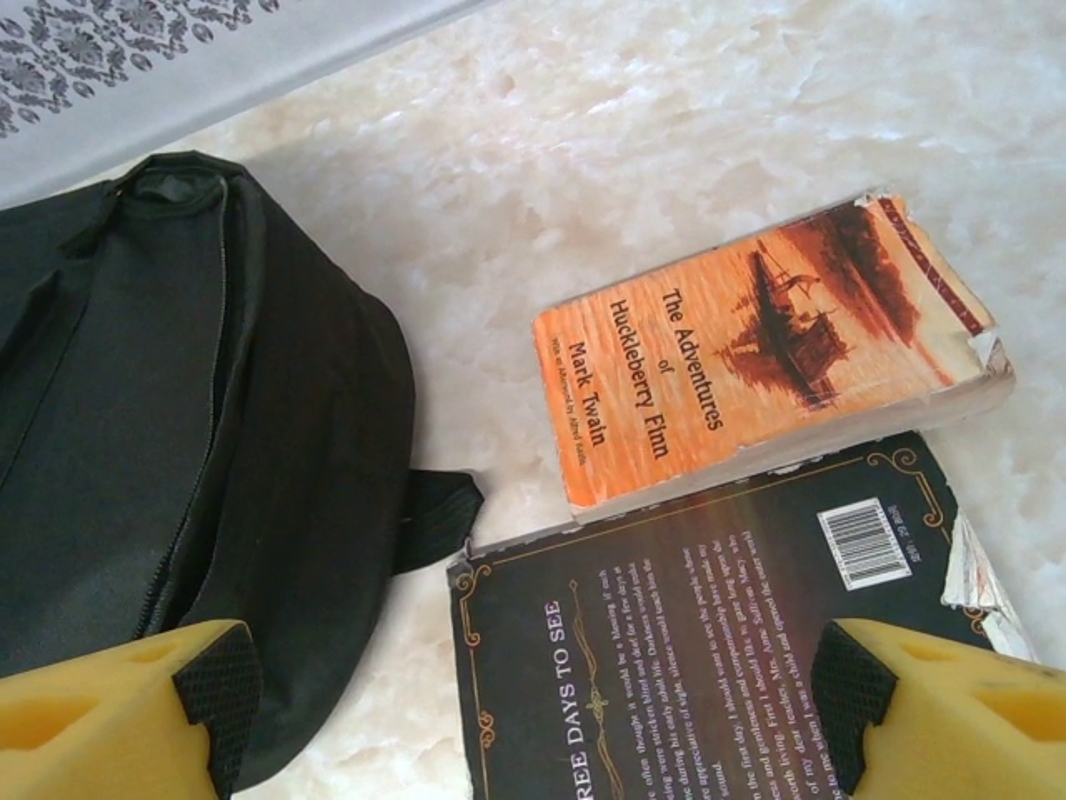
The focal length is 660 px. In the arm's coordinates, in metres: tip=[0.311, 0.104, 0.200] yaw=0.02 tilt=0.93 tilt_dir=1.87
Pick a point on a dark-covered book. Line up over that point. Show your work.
Dark-covered book: pixel (635, 649)
Going straight down, the gripper lands at: (699, 683)
Gap right in the picture ≈ -0.024 m
Gap up in the picture ≈ 0.012 m
Picture right, in the arm's axes = (cos(yaw), sin(yaw)) = (cos(0.02), sin(0.02)) = (1.000, 0.020)
Picture up, in the arm's axes = (-sin(yaw), cos(yaw)) = (-0.020, 1.000)
Move = gap right * picture right + gap up * picture up = -0.024 * (1.000, 0.020) + 0.012 * (-0.020, 1.000) = (-0.024, 0.012) m
Target = tip + move = (0.311, 0.104) + (-0.024, 0.012) = (0.287, 0.116) m
Distance to move = sqrt((-0.024)^2 + 0.012^2) = 0.027 m
Lined up before the move (within 0.02 m)? 0.027 >= 0.02, so no
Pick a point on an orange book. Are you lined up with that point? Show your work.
Orange book: pixel (805, 340)
Going straight down, the gripper lands at: (699, 683)
Gap right in the picture ≈ 0.058 m
Gap up in the picture ≈ 0.128 m
Picture right, in the arm's axes = (cos(yaw), sin(yaw)) = (cos(0.02), sin(0.02)) = (1.000, 0.020)
Picture up, in the arm's axes = (-sin(yaw), cos(yaw)) = (-0.020, 1.000)
Move = gap right * picture right + gap up * picture up = 0.058 * (1.000, 0.020) + 0.128 * (-0.020, 1.000) = (0.055, 0.129) m
Target = tip + move = (0.311, 0.104) + (0.055, 0.129) = (0.366, 0.233) m
Distance to move = sqrt(0.055^2 + 0.129^2) = 0.140 m
Lined up (within 0.02 m)? 0.140 >= 0.02, so no
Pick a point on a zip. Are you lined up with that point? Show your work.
Zip: pixel (154, 595)
Going straight down, the gripper lands at: (699, 683)
Gap right in the picture ≈ -0.168 m
Gap up in the picture ≈ 0.027 m
Picture right, in the arm's axes = (cos(yaw), sin(yaw)) = (cos(0.02), sin(0.02)) = (1.000, 0.020)
Picture up, in the arm's axes = (-sin(yaw), cos(yaw)) = (-0.020, 1.000)
Move = gap right * picture right + gap up * picture up = -0.168 * (1.000, 0.020) + 0.027 * (-0.020, 1.000) = (-0.169, 0.024) m
Target = tip + move = (0.311, 0.104) + (-0.169, 0.024) = (0.142, 0.128) m
Distance to move = sqrt((-0.169)^2 + 0.024^2) = 0.171 m
Lined up (within 0.02 m)? 0.171 >= 0.02, so no
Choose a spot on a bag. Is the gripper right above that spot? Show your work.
Bag: pixel (209, 392)
Going straight down, the gripper lands at: (699, 683)
Gap right in the picture ≈ -0.160 m
Gap up in the picture ≈ 0.101 m
Picture right, in the arm's axes = (cos(yaw), sin(yaw)) = (cos(0.02), sin(0.02)) = (1.000, 0.020)
Picture up, in the arm's axes = (-sin(yaw), cos(yaw)) = (-0.020, 1.000)
Move = gap right * picture right + gap up * picture up = -0.160 * (1.000, 0.020) + 0.101 * (-0.020, 1.000) = (-0.162, 0.098) m
Target = tip + move = (0.311, 0.104) + (-0.162, 0.098) = (0.149, 0.202) m
Distance to move = sqrt((-0.162)^2 + 0.098^2) = 0.189 m
Lined up (within 0.02 m)? 0.189 >= 0.02, so no
